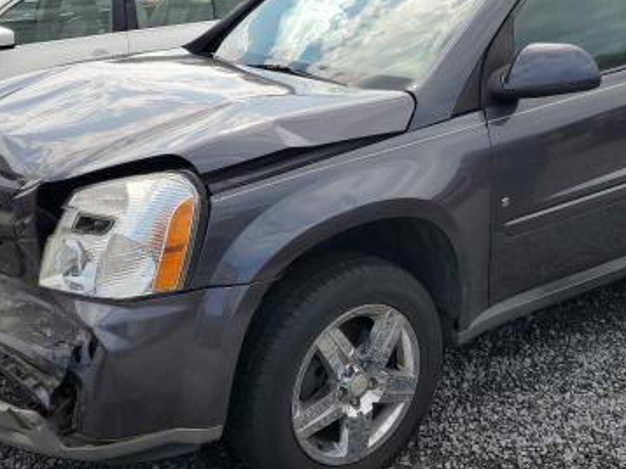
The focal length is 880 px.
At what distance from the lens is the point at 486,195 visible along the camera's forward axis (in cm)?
295

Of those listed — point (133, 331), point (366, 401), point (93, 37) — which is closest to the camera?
point (133, 331)

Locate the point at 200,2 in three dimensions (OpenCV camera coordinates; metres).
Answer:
(-0.87, -1.80, 6.86)

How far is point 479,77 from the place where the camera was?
2974 mm

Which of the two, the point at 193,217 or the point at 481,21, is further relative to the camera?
the point at 481,21

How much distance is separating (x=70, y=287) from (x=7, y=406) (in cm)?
38

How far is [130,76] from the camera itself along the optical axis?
3.33 metres

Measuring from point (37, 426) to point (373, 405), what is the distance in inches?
39.7

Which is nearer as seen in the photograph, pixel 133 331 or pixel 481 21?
pixel 133 331

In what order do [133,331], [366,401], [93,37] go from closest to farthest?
[133,331] → [366,401] → [93,37]

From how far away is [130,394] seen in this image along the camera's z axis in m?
2.39

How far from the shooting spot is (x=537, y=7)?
3148mm

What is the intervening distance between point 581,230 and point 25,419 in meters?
2.04

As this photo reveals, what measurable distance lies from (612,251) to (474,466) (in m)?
1.09

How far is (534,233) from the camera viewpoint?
10.3 feet

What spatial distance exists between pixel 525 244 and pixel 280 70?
1.13 metres

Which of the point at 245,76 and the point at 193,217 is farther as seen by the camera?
the point at 245,76

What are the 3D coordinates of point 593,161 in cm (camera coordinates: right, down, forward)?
(106, -27, 325)

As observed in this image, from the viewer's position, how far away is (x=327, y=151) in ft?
8.76

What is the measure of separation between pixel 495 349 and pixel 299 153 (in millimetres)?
1602

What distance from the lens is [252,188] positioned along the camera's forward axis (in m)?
2.51

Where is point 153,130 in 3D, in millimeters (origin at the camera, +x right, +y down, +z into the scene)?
(-475, -312, 2671)

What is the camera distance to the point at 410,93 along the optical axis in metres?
2.88
